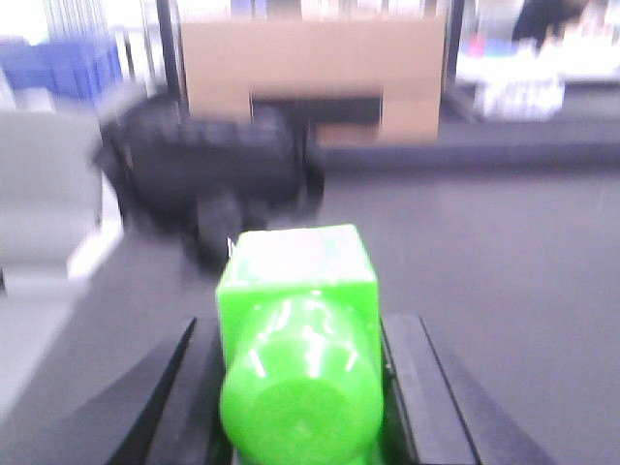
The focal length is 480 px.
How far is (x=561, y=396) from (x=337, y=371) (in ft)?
1.50

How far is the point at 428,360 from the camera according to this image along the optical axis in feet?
0.30

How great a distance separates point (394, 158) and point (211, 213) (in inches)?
15.40

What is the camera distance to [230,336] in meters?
0.09

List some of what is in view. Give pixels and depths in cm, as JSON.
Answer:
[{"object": "bright green block", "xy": [294, 281], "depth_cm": 9.3}, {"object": "belt", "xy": [504, 251], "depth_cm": 67.1}]

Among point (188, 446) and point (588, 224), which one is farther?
point (588, 224)

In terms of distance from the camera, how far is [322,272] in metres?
0.10

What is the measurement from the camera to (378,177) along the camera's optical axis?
0.89m

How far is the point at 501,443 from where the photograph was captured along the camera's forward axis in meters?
0.07

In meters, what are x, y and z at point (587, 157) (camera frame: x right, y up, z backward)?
(0.529, 0.097, -0.888)

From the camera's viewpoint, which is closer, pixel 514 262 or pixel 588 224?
pixel 514 262

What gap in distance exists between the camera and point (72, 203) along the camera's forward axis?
3.621ft

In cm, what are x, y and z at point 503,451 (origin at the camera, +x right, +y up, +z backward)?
(2.9, -3.5, -6.9)

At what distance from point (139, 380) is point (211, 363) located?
0.046 ft

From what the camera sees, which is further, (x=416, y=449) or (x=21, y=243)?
(x=21, y=243)

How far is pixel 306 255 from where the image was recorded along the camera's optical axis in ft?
0.34

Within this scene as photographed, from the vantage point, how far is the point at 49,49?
1.58 m
